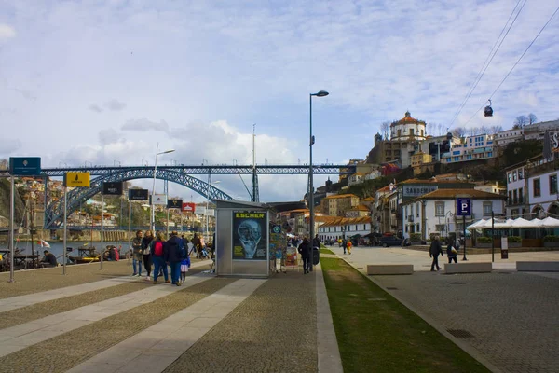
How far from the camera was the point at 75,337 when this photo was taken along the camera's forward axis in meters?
7.82

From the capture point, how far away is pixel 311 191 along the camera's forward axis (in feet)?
79.6

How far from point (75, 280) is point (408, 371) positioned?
13.2 metres

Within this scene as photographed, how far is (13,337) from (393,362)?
216 inches

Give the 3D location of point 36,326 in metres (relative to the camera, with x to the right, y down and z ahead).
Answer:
(-3.99, 2.30, 8.50)

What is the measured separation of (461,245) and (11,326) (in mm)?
46744

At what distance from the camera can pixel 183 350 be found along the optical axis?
7.15 meters

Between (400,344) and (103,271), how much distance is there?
52.1ft

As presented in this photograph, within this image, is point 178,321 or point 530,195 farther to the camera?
point 530,195

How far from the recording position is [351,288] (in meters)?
16.9

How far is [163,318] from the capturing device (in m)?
9.84

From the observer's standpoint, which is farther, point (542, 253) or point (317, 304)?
point (542, 253)

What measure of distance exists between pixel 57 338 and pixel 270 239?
12.4 m

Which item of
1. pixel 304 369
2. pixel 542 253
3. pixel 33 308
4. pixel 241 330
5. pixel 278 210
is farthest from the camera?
pixel 542 253

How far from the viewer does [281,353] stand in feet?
23.2

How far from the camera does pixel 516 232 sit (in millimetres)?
54312

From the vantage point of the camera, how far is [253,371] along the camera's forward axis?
6113 millimetres

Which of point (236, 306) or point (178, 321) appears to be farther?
point (236, 306)

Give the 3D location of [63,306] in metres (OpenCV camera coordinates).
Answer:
(-4.52, 2.51, 10.85)

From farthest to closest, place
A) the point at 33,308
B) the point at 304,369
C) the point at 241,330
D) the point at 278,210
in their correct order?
the point at 278,210 > the point at 33,308 > the point at 241,330 > the point at 304,369

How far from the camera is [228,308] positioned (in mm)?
11406

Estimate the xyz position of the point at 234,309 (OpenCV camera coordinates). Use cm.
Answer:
(-98, 267, 1126)

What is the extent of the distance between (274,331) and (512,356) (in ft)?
12.0
